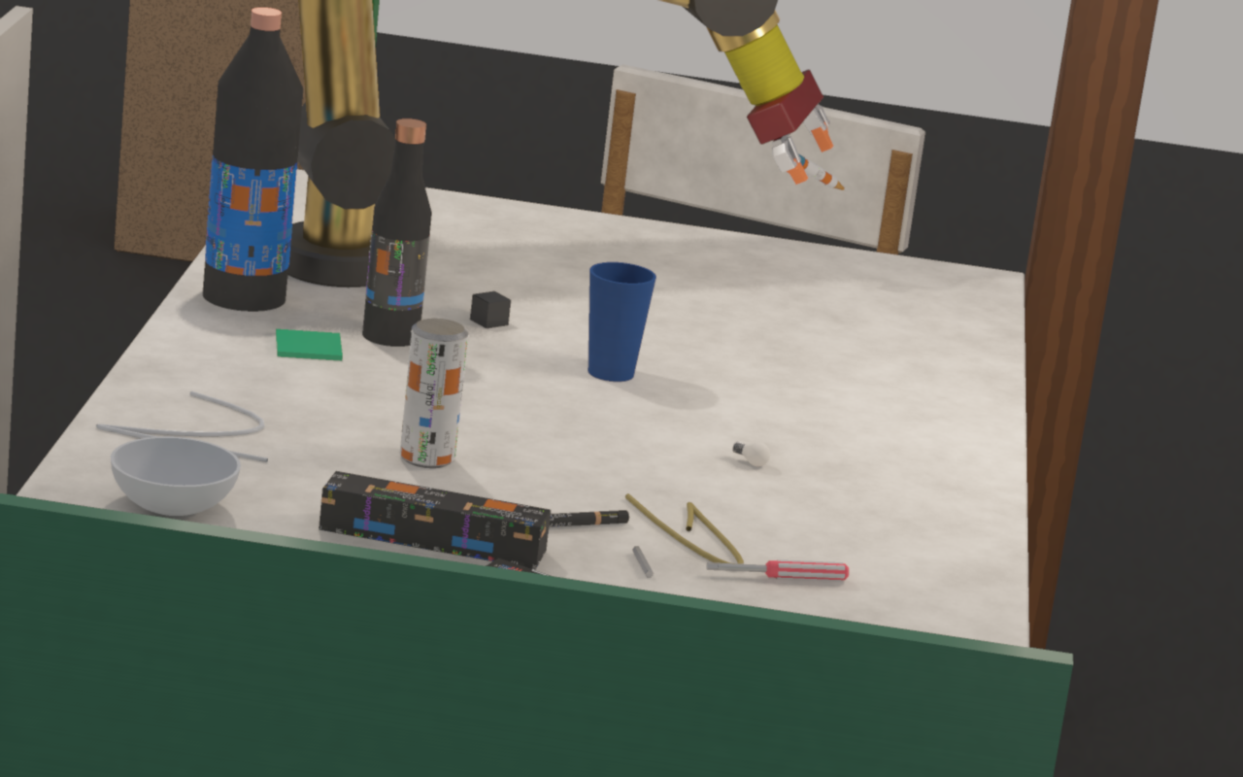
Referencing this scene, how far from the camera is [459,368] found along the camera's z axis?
10.181 feet

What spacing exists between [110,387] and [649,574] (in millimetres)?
615

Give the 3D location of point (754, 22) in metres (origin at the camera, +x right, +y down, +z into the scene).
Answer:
(0.147, -0.404, 3.680)

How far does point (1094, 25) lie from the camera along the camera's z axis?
425.7 centimetres

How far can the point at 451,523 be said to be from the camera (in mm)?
2939

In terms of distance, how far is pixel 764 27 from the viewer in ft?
12.113

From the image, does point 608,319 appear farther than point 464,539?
Yes

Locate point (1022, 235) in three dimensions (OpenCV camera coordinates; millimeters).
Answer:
(812, -310, 6751)

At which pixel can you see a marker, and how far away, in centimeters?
(821, 174), 376.1 centimeters

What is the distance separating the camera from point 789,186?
14.126 ft

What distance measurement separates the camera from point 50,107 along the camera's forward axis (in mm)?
6812

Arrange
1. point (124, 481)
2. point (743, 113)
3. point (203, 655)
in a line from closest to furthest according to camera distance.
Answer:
point (203, 655), point (124, 481), point (743, 113)

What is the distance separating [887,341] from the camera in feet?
11.875

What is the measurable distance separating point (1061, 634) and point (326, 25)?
1.862 metres

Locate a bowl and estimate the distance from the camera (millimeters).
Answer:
[174,474], 3015 millimeters

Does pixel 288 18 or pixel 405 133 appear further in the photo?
pixel 288 18

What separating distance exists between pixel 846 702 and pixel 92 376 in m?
3.049

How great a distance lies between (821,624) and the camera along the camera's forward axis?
8.408ft

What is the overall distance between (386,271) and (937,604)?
745mm
